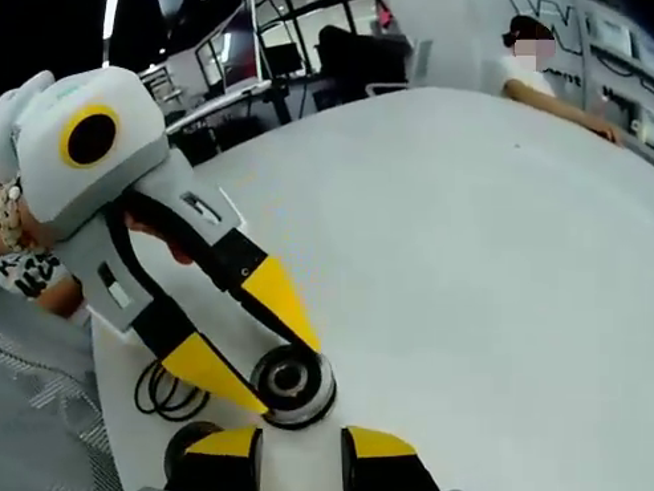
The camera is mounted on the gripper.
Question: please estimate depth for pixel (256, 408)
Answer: 4.0 in

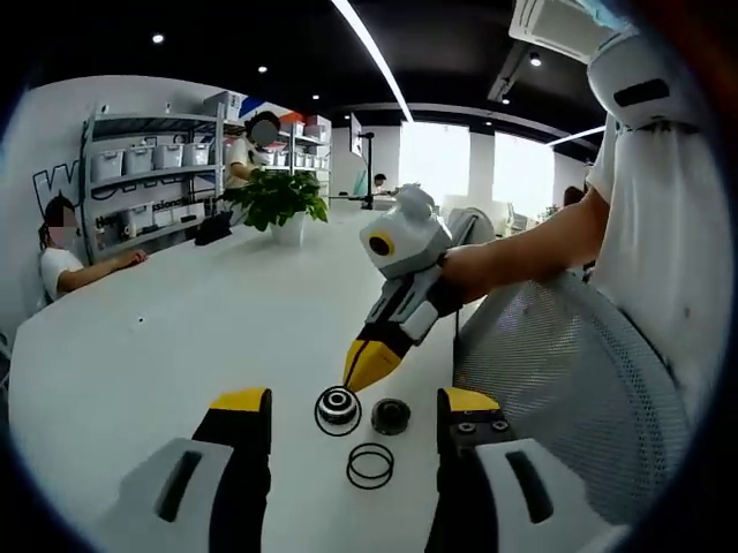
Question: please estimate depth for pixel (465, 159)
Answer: 190.0 in

